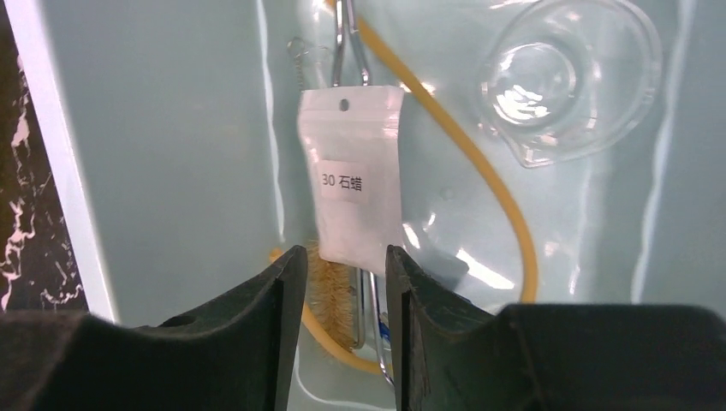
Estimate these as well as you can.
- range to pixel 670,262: 20 cm
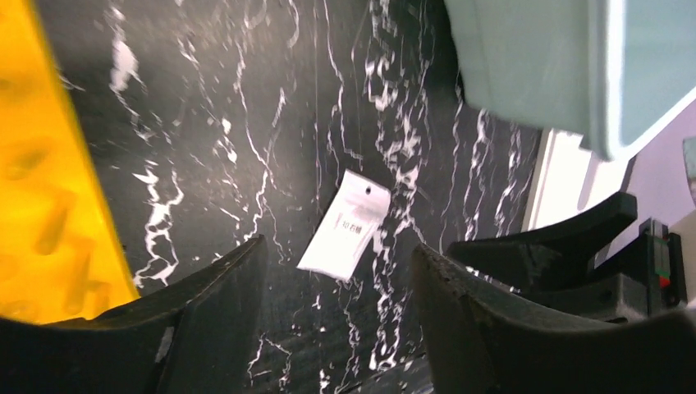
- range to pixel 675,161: 57 cm
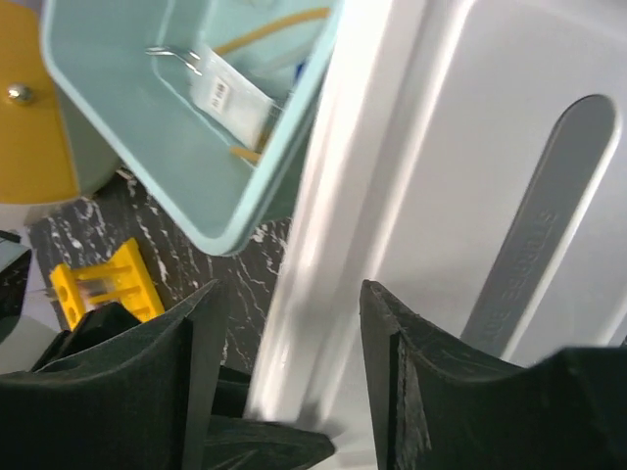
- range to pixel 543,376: 4 cm
